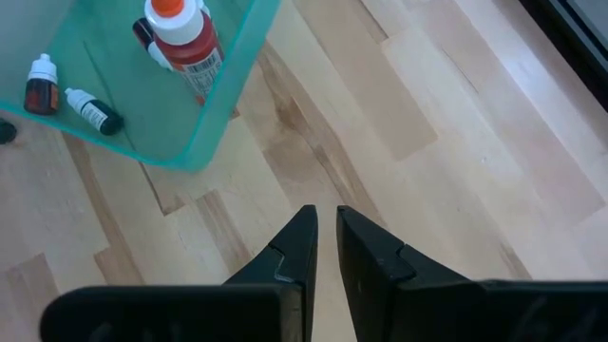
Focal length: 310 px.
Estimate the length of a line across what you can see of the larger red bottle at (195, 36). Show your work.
True size ≈ 3.3 cm
Opposite edges: (166, 58), (212, 24)
Size in pixels = √((212 − 166)² + (58 − 24)²) = 57 px
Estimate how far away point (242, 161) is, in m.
0.244
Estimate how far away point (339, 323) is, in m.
0.221
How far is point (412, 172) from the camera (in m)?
0.246
